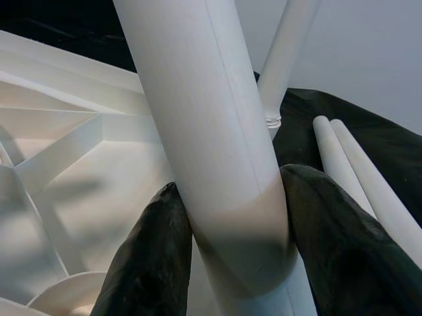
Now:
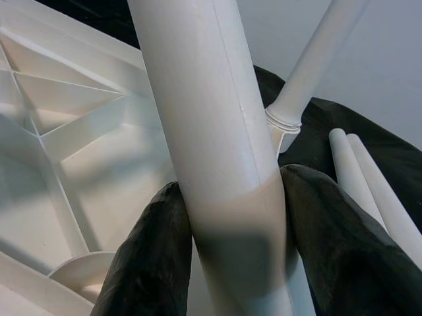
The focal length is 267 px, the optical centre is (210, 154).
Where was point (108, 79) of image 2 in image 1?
[84, 100]
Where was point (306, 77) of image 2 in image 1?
[277, 70]
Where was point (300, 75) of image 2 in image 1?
[271, 69]
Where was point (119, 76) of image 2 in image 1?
[95, 95]
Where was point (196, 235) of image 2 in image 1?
on the gripper
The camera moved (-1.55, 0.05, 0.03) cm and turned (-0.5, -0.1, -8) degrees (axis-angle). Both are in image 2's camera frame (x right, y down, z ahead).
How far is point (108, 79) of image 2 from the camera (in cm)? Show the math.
In image 1: (84, 100)
Lens distortion: small
Without the rotation = (84, 100) rotated by (0.5, 0.1, 8) degrees = (93, 81)
Parallax in x = 93 - 108 = -15 px
Pixels from centre = 93 - 210 = -117 px
Depth = (focal length * move right - pixels from centre * move ahead) / parallax = (267 * (-1.55) - (-117) * 0.03) / (-15) = (-413.85 - (-3.51)) / (-15) = -410.34 / (-15) = 27.4 cm
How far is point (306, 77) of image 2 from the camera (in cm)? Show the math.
In image 1: (277, 70)
Lens distortion: small
Without the rotation = (277, 70) rotated by (0.5, 0.1, 8) degrees = (289, 78)
Parallax in x = 289 - 306 = -17 px
Pixels from centre = 289 - 210 = 79 px
Depth = (focal length * move right - pixels from centre * move ahead) / parallax = (267 * (-1.55) - 79 * 0.03) / (-17) = (-413.85 - 2.37) / (-17) = -416.22 / (-17) = 24.5 cm
